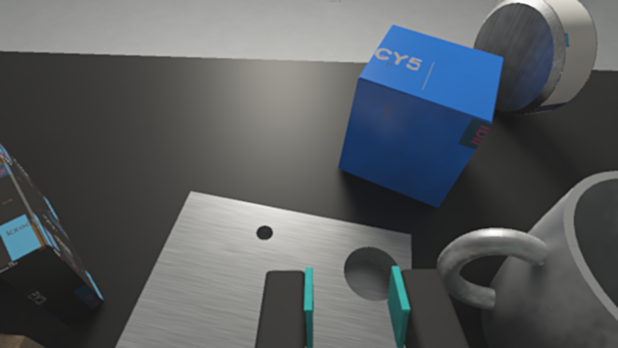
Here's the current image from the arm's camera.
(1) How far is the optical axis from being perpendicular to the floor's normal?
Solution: ~51°.
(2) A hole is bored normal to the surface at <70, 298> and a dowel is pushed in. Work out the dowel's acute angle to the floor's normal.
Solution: ~90°.
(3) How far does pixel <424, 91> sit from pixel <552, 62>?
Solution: ~11.5 cm.
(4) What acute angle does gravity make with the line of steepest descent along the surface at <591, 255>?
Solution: ~6°.
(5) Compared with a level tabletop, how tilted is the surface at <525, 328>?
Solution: ~86°.
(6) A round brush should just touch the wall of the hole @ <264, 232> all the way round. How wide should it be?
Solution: ~0.9 cm.
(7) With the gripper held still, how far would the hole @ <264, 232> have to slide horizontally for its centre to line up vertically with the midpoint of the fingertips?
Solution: ~5.8 cm.
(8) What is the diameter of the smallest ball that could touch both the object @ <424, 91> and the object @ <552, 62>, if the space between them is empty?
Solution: ~4.8 cm.
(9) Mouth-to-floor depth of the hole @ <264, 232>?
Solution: ~0.8 cm.
